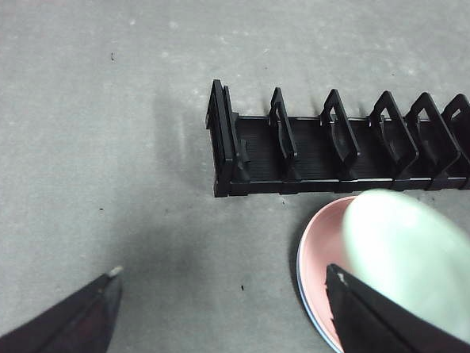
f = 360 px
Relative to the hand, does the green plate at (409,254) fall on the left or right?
right
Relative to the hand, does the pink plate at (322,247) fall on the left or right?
right
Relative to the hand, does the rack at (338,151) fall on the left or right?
right
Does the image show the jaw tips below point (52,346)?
no
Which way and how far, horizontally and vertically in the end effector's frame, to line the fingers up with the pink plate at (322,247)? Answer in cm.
11.0 cm to the right / 13.3 cm down
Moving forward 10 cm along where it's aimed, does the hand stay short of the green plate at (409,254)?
yes
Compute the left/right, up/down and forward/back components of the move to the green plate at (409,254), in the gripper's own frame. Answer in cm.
19.8 cm to the right / 13.0 cm down / 23.6 cm forward
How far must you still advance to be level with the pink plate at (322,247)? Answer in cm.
around 25.7 cm
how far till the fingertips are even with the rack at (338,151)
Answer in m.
around 0.349 m
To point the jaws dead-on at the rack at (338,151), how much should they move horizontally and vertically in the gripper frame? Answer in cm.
14.5 cm to the right / 4.5 cm down
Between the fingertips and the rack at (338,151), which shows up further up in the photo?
the rack at (338,151)
